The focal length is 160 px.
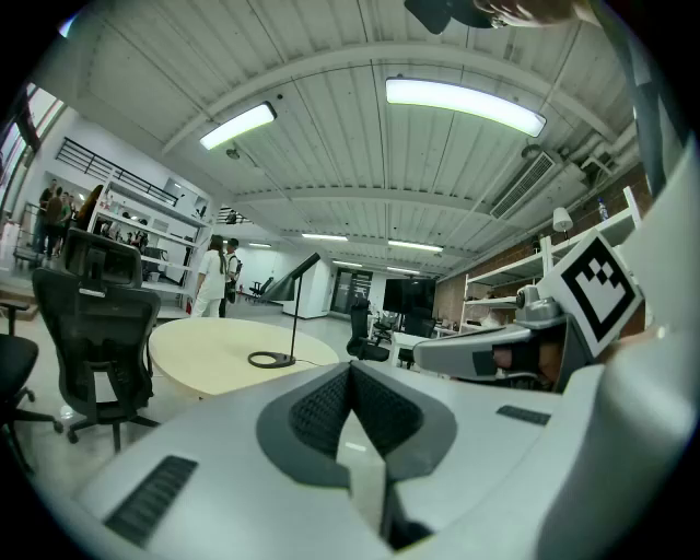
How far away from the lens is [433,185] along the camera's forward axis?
2127 millimetres

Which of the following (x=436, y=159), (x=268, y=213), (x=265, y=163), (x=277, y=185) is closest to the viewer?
(x=436, y=159)

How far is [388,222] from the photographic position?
362.7 cm

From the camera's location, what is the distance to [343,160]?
79.79 inches

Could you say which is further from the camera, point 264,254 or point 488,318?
point 264,254

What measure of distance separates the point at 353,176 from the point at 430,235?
2449mm

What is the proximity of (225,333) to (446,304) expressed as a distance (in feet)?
20.005

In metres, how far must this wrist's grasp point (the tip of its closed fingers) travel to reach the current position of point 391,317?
4.846

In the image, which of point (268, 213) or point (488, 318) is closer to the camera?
point (488, 318)

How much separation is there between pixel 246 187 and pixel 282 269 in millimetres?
3152

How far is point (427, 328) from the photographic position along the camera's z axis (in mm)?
2576

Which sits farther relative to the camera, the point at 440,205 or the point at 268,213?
the point at 268,213

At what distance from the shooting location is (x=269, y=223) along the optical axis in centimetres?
460.5

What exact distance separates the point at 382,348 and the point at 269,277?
4.888 metres

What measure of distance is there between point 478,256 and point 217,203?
21.215ft

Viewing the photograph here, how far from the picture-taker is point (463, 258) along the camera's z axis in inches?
175.91

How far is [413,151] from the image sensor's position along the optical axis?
1642 millimetres

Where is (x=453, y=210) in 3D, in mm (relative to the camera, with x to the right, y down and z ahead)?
(1650, -1111, 2299)

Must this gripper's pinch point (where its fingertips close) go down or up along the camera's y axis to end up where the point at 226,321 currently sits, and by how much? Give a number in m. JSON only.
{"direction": "down", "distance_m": 0.266}

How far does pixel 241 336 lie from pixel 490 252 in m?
4.589

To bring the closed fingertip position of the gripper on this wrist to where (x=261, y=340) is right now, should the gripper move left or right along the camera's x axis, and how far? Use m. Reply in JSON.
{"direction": "left", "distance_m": 0.560}

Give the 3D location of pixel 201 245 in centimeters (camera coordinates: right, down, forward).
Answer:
(-289.2, -67.0, 257.4)

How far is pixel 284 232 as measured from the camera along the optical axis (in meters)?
5.104

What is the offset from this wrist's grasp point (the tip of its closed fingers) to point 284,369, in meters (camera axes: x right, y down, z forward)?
(-0.297, 0.344, 0.549)

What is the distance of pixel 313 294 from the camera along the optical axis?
5.456 meters

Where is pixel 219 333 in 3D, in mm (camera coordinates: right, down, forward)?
(-789, 322, 826)

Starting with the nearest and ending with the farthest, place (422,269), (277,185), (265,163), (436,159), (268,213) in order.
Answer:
(436,159)
(265,163)
(277,185)
(268,213)
(422,269)
